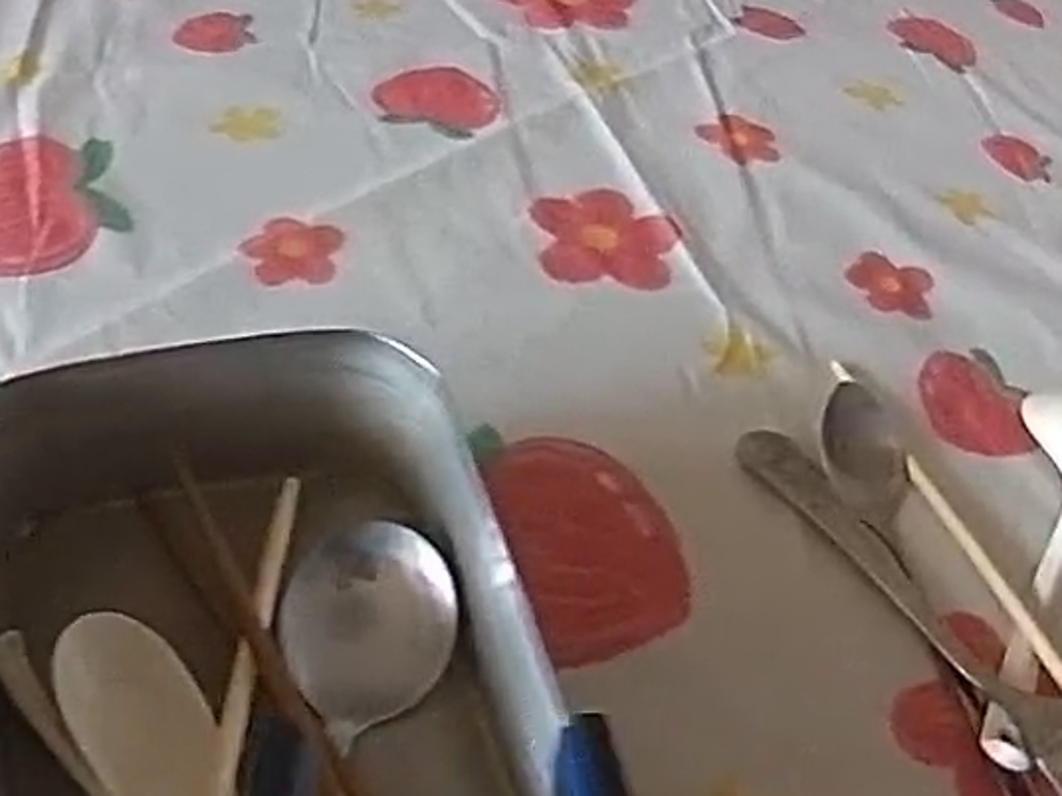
Any idea how wide the metal spoon @ (373, 620) is, in cm? Return JSON.
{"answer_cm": 4.6}
At which pixel can you see the grey metal box, and how far away, in cm? Return JSON.
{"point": [26, 472], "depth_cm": 30.3}
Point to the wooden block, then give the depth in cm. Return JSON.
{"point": null, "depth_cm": null}
